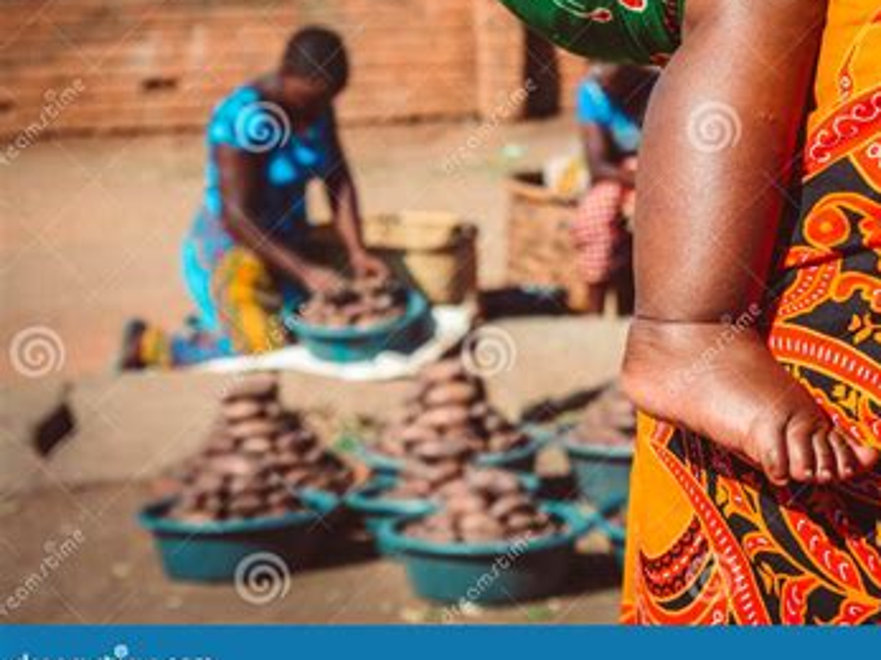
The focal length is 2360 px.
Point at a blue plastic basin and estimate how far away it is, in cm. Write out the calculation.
Position in the image: (488, 562)
Opposite edges: (384, 554), (572, 557)
Size in pixels = √((572 − 384)² + (557 − 554)²) = 188 px
Physical size ≈ 35.0 cm
Depth = focal length × physical size / size in pixels = 2360 × 35.0 / 188 = 439.4 cm
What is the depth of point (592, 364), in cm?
571.7
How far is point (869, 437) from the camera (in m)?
1.944
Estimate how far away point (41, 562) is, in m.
4.693
